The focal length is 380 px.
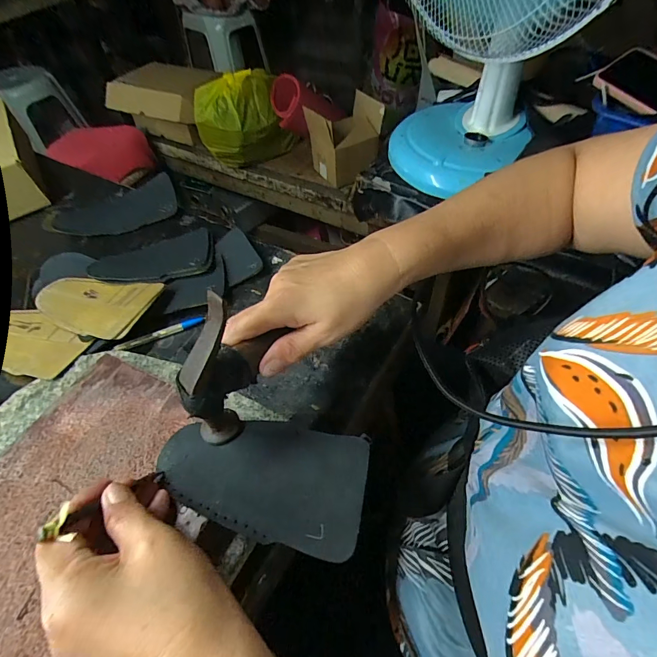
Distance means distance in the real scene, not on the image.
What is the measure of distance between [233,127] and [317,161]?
232 mm

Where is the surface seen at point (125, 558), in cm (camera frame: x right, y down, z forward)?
(-10.4, 11.8, 19.4)

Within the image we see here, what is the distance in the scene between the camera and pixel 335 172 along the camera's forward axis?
0.970m

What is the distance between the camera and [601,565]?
16.8 centimetres

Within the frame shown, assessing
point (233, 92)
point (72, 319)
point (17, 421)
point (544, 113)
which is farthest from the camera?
point (233, 92)

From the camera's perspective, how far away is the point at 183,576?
187 millimetres

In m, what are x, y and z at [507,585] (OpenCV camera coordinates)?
(0.092, 0.132, 0.194)

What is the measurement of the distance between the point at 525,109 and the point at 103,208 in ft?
2.415

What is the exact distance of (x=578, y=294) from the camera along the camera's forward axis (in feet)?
1.890

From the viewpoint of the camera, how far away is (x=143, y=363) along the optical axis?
1.207 ft

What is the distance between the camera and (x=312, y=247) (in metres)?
1.323

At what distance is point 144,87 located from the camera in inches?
44.45

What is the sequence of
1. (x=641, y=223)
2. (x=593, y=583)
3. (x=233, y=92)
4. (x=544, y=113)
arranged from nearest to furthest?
(x=593, y=583), (x=641, y=223), (x=544, y=113), (x=233, y=92)

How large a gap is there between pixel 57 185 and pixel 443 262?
2.024ft

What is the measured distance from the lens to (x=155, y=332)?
0.407 metres

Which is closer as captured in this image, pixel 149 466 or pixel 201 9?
pixel 149 466

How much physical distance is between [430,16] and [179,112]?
80.5 cm

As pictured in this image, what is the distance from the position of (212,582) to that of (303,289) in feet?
0.574

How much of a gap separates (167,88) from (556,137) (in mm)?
1055

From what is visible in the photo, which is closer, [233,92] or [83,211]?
[83,211]

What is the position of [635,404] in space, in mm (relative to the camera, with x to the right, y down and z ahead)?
(150, 37, 185)

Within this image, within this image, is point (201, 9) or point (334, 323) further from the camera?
point (201, 9)

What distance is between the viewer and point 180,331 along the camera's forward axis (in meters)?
0.408
